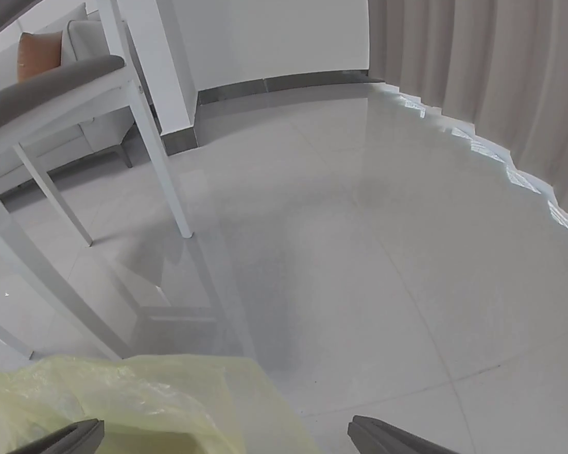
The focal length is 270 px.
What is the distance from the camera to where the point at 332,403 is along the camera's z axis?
1.133ft

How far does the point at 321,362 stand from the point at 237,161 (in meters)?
0.757

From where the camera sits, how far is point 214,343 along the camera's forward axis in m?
0.424

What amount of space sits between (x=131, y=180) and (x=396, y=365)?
104.6cm

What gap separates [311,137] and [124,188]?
75.1 centimetres

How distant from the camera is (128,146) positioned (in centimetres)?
127.2

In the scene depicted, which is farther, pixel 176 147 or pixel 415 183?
pixel 176 147

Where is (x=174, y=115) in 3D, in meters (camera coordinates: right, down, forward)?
(-0.414, -0.463, 1.003)

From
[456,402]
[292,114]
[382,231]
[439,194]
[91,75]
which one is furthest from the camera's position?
[292,114]

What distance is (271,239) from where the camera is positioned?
0.630 meters

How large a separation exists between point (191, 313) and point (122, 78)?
1.430 feet

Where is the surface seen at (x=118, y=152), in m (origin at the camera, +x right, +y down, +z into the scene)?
(-0.668, -0.347, 0.992)

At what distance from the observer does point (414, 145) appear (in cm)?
101.6

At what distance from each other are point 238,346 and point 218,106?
1.528 m

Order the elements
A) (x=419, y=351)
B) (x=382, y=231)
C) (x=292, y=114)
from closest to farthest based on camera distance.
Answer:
(x=419, y=351), (x=382, y=231), (x=292, y=114)

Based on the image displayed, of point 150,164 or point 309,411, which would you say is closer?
point 309,411

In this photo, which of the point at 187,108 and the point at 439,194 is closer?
the point at 439,194

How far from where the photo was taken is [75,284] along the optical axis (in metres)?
0.544

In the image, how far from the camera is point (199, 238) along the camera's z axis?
0.646m

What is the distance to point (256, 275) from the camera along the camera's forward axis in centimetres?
54.5

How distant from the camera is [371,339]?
0.428m

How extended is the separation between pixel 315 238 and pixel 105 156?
125.6 cm

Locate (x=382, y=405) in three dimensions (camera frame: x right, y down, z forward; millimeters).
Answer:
(162, 254, 342)
